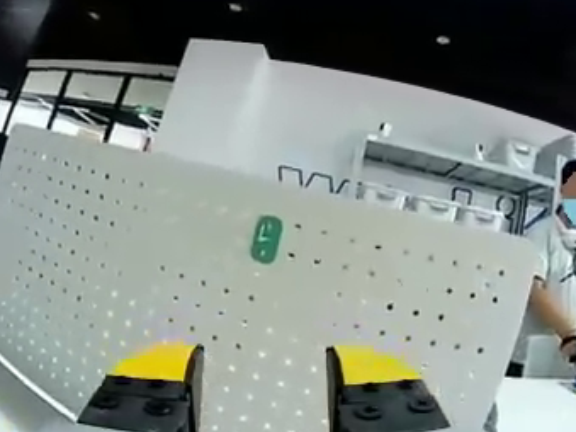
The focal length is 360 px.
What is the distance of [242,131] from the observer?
283.7 cm

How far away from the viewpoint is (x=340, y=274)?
330mm

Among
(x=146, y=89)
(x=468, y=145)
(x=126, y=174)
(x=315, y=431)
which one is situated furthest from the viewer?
(x=146, y=89)

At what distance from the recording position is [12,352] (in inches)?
15.36

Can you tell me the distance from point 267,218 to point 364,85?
2.886m

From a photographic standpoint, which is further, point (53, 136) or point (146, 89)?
point (146, 89)

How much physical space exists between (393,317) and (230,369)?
0.167 metres

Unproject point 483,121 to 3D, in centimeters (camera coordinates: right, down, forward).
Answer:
(173.5, -77.5, 275.4)

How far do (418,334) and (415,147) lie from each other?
218.6 cm

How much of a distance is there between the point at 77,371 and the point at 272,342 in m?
0.261

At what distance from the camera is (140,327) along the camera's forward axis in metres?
0.359

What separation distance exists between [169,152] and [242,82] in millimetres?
854

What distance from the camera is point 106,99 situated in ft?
12.479

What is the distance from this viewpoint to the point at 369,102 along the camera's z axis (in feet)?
9.487

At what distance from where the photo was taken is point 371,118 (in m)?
2.875

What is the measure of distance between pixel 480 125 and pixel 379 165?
101.7 centimetres

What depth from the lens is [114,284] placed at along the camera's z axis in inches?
14.51

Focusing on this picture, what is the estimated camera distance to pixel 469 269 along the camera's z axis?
0.310 m

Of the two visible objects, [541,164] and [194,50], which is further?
[194,50]

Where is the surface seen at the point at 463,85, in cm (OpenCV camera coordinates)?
(156.6, -109.3, 275.4)

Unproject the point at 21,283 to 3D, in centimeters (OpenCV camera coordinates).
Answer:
(-36.7, 10.6, 39.7)

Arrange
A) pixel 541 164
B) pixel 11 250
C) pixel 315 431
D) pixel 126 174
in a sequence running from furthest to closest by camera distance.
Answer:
1. pixel 541 164
2. pixel 11 250
3. pixel 126 174
4. pixel 315 431

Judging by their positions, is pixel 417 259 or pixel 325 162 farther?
pixel 325 162
